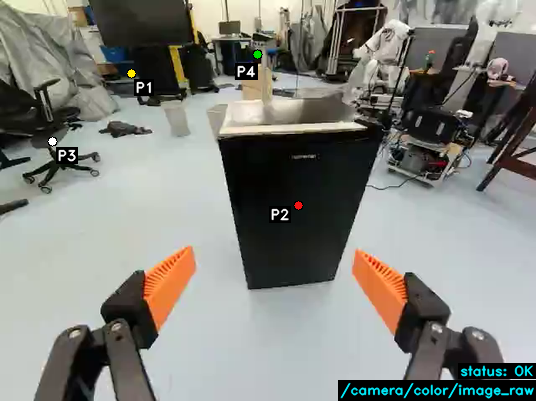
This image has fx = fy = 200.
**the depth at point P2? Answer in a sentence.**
The image puts point P2 at a depth of 0.70 meters.

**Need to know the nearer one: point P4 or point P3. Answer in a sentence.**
Comparing point P4 with point P3, the nearer to the camera is point P3.

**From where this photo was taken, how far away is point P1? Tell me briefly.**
Point P1 lies at roughly 4.88 meters from the camera.

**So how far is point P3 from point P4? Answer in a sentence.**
Point P3 and point P4 sit about 6.72 meters from each other.

